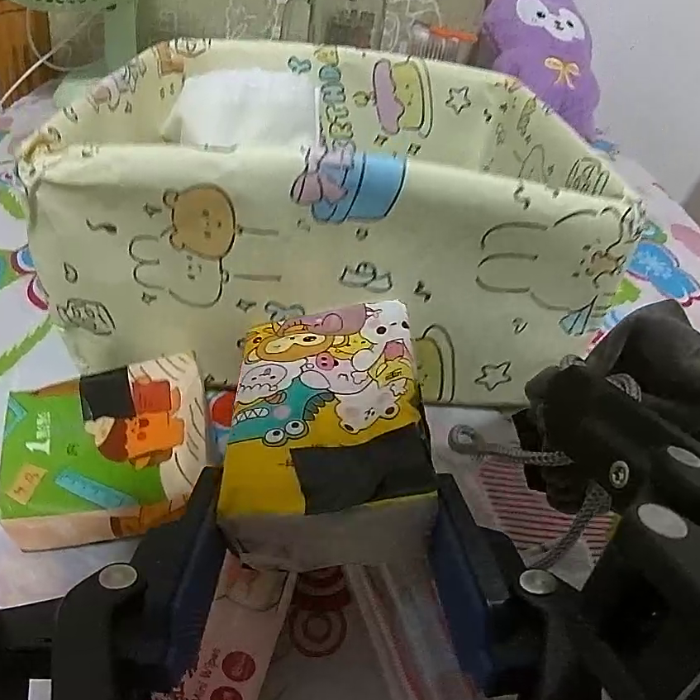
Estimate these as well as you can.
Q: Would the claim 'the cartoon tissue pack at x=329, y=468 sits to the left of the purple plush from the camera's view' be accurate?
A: Yes.
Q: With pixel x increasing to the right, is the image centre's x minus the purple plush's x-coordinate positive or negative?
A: Negative.
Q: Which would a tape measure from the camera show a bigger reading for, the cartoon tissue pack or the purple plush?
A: The purple plush.
